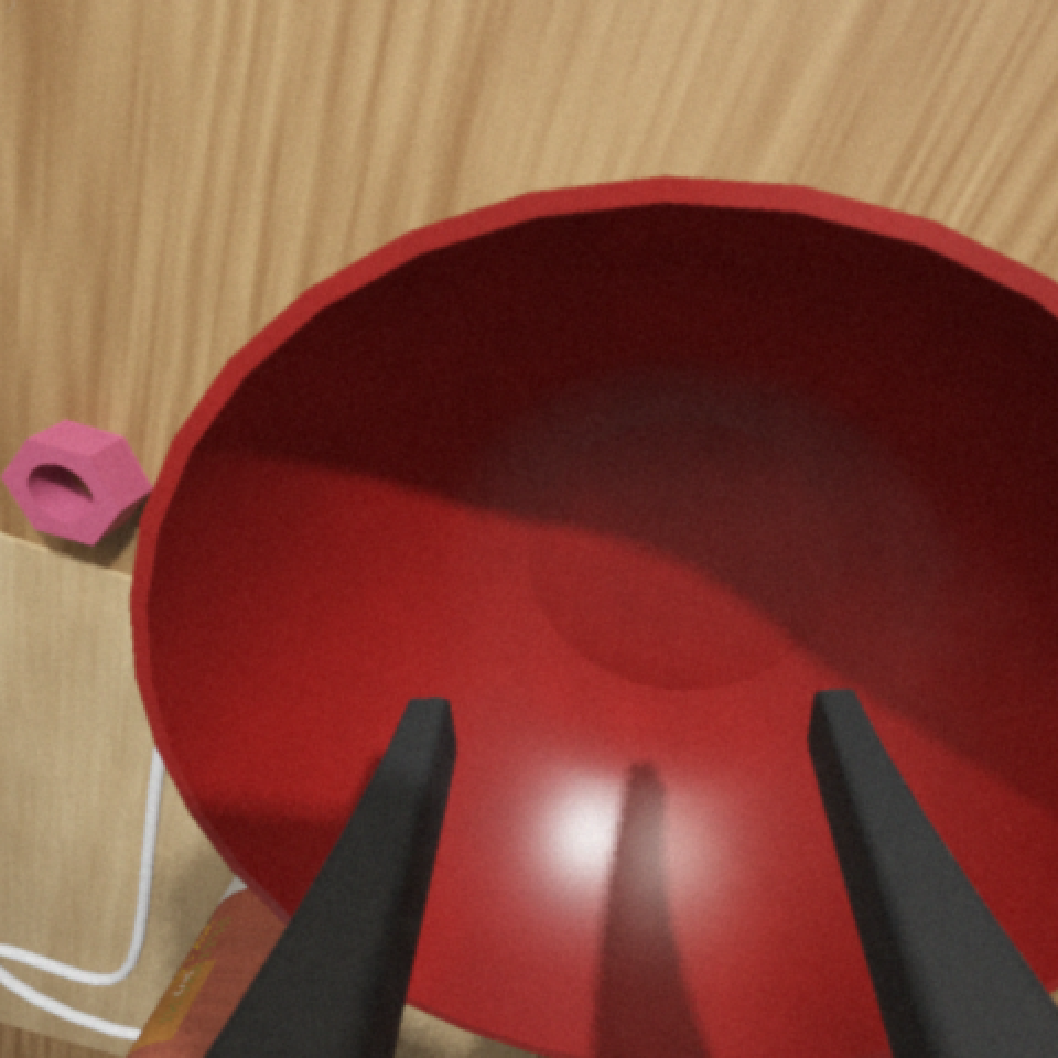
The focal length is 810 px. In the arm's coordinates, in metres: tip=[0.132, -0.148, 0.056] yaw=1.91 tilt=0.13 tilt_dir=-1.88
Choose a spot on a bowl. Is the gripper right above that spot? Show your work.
Bowl: pixel (679, 589)
Spot straight below the gripper: (655, 530)
Error right in the picture ~ 0.007 m
Error up in the picture ~ -0.017 m
Picture right, in the arm's axes = (cos(yaw), sin(yaw)) = (cos(1.91), sin(1.91)) = (-0.333, 0.943)
Picture up, in the arm's axes = (-sin(yaw), cos(yaw)) = (-0.943, -0.333)
Move = error right * picture right + error up * picture up = 0.007 * (-0.333, 0.943) + (-0.017) * (-0.943, -0.333) = (0.014, 0.012) m
Target = tip + move = (0.132, -0.148) + (0.014, 0.012) = (0.146, -0.136) m
Length of the move = sqrt(0.014**2 + 0.012**2) = 0.018 m
Lined up (within 0.02 m)? 0.018 < 0.02, so yes
